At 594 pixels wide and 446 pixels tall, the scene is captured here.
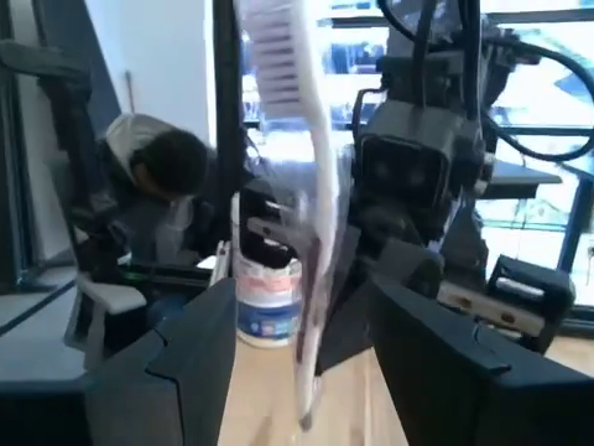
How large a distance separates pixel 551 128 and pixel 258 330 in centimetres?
357.6

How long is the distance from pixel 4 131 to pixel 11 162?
0.183 m

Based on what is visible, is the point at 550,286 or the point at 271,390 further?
the point at 271,390

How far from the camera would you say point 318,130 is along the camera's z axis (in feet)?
0.377

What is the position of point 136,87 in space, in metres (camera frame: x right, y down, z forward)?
(-1.330, -1.126, 3.231)

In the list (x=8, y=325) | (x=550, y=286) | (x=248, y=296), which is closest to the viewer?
(x=550, y=286)

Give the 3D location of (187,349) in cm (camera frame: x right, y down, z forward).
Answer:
(-1.8, 2.1, 6.6)

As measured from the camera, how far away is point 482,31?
0.253 metres

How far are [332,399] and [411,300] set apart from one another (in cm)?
43.8

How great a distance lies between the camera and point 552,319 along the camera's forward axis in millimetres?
194

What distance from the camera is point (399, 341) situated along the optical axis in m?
0.088

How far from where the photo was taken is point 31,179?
240.4 cm

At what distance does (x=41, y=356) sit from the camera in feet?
5.755

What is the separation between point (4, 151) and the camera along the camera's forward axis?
219.9cm

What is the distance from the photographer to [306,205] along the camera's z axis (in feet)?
0.407

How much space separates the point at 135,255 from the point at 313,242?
71.0 cm

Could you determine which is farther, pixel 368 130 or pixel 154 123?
pixel 154 123

